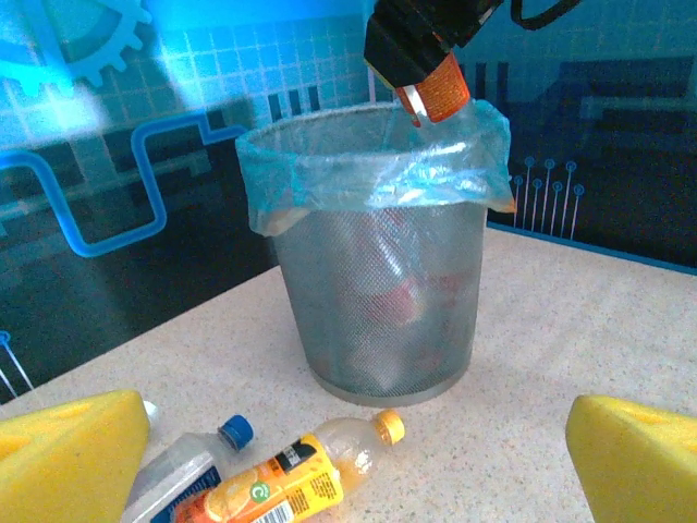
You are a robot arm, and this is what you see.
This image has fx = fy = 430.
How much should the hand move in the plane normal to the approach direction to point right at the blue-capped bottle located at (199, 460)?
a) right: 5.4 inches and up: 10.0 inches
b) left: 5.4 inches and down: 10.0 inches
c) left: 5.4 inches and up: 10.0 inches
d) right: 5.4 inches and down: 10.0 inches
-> b)
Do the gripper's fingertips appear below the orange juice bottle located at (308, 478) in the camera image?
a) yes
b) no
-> b)
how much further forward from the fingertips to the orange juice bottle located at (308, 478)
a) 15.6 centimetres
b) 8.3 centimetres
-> a)
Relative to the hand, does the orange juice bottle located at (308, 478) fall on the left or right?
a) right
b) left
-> b)
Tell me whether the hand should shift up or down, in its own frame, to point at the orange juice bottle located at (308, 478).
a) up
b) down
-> b)
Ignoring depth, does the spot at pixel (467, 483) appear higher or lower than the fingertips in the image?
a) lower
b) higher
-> a)
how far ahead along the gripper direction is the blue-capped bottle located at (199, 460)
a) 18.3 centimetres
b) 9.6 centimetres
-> a)
